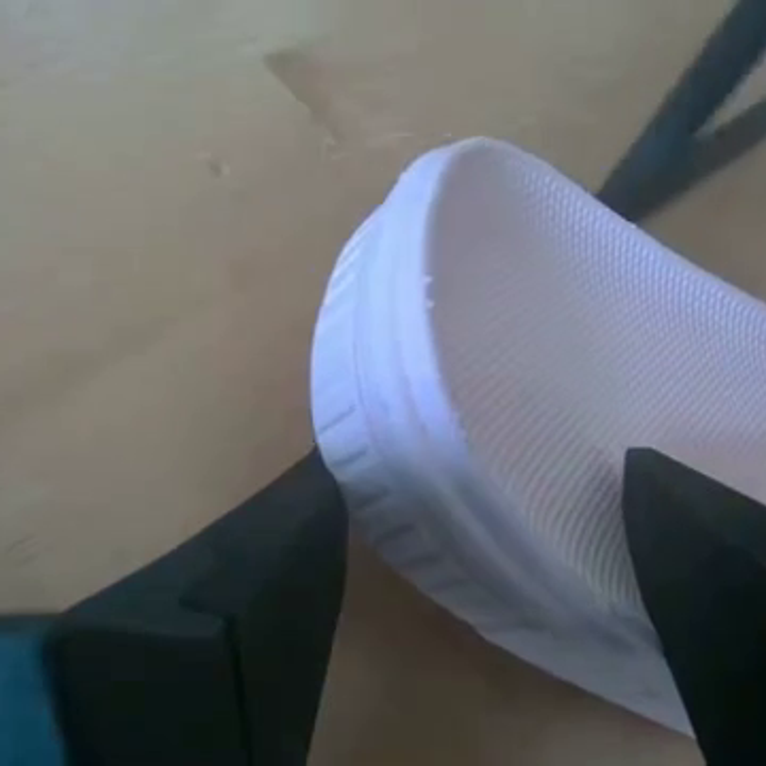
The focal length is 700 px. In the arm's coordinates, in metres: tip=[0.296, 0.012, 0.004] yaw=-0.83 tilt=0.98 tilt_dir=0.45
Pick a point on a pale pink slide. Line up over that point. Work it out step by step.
Pale pink slide: at (533, 347)
Spot straight below the gripper: (484, 496)
Gap right in the picture ≈ 0.007 m
Gap up in the picture ≈ 0.026 m
Picture right, in the arm's axes = (cos(yaw), sin(yaw)) = (cos(-0.83), sin(-0.83)) = (0.675, -0.738)
Picture up, in the arm's axes = (-sin(yaw), cos(yaw)) = (0.738, 0.675)
Move = gap right × picture right + gap up × picture up = 0.007 × (0.675, -0.738) + 0.026 × (0.738, 0.675) = (0.024, 0.012) m
New position = tip + move = (0.296, 0.012) + (0.024, 0.012) = (0.320, 0.024) m
Distance to move = √(0.024² + 0.012²) = 0.027 m
Already lined up (within 0.02 m)? 0.027 ≥ 0.02, so no
